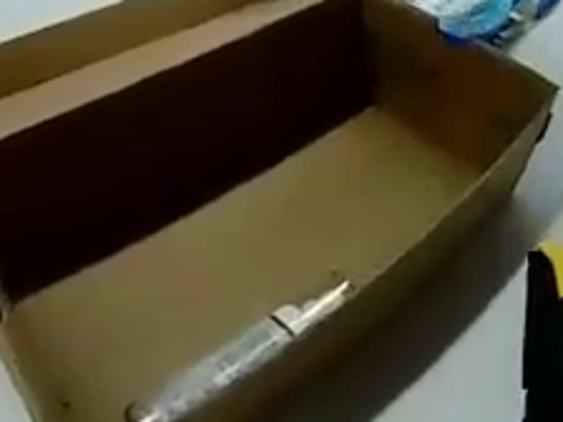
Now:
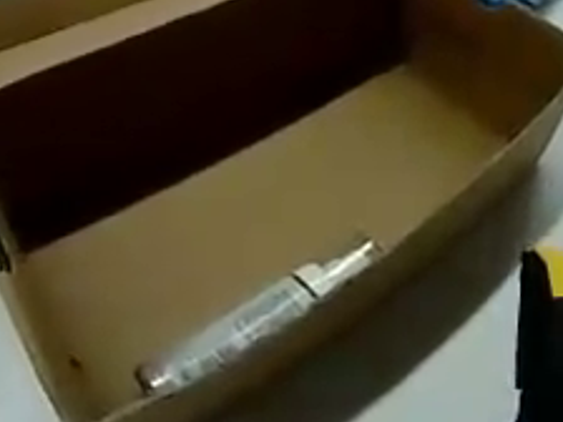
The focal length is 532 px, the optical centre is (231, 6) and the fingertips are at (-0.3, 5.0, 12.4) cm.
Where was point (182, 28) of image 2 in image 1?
[159, 82]
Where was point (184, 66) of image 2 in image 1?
[159, 120]
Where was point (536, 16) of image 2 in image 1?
[502, 54]
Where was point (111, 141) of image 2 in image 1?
[93, 194]
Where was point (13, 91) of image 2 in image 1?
out of view
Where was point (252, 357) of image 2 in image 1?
[235, 395]
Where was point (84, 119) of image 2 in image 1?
[64, 174]
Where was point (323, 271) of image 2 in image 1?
[300, 312]
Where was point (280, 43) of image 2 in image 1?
[252, 94]
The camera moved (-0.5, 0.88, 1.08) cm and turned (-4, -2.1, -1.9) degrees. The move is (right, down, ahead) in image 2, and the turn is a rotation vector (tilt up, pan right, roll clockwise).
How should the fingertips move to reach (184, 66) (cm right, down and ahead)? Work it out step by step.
Same point in image 1: (159, 120)
Lens distortion: too large to triangulate
Depth by eye: about 27.6 cm
Right of the camera = (x - centre x) * depth / focal length = (184 - 231) * 27.6 / 532 = -2.4 cm
Down from the camera = (y - centre y) * depth / focal length = (66 - 6) * 27.6 / 532 = 3.1 cm
Offset = (right, down, depth) - fingertips = (-2.4, 3.1, 27.6) - (-0.3, 5.0, 12.4) = (-2.1, -1.9, 15.2) cm
Would the fingertips close on that exact spot? no
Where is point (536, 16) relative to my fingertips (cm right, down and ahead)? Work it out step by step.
Same point in image 1: (502, 54)
Lens distortion: too large to triangulate
Depth by eye: about 26.6 cm
Right of the camera: about 17.3 cm
Down from the camera: about 0.5 cm
Offset = (right, down, depth) - fingertips = (17.3, 0.5, 26.6) - (-0.3, 5.0, 12.4) = (17.6, -4.5, 14.2) cm
Would the fingertips close on that exact spot? no
